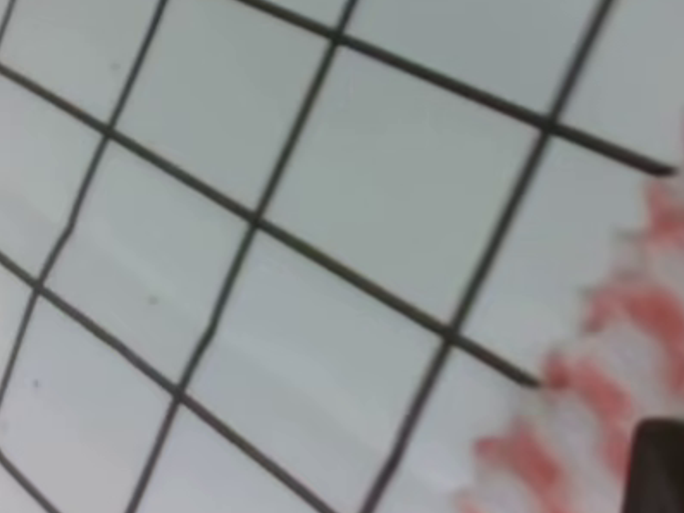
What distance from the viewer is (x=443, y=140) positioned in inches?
7.46

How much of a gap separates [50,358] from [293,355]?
0.218ft

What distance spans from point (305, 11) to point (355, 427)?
82mm

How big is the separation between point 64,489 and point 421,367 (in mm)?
92

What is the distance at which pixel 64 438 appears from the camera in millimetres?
232

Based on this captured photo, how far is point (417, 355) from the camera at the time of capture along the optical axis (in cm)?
18.8

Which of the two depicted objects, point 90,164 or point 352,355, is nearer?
point 352,355

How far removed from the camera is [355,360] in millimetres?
195

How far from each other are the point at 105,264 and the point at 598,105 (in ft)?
0.370

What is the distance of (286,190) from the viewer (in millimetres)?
207

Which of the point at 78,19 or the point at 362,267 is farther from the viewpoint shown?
the point at 78,19

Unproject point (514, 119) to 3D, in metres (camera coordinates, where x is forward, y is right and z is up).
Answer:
(0.183, 0.030, 0.024)

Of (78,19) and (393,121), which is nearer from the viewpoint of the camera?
(393,121)

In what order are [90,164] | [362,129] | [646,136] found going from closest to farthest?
[646,136]
[362,129]
[90,164]

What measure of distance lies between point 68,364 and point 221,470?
0.159ft

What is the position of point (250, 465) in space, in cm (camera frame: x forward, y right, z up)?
(20.5, -1.8, -4.1)

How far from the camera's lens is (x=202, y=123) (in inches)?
8.64

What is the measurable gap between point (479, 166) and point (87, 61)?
0.338ft

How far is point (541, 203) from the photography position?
17.9cm

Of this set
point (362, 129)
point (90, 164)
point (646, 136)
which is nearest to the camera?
point (646, 136)

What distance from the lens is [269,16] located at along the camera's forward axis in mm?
212

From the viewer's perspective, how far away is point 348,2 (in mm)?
203

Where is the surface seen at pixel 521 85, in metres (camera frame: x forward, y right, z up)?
(0.183, 0.031, 0.030)
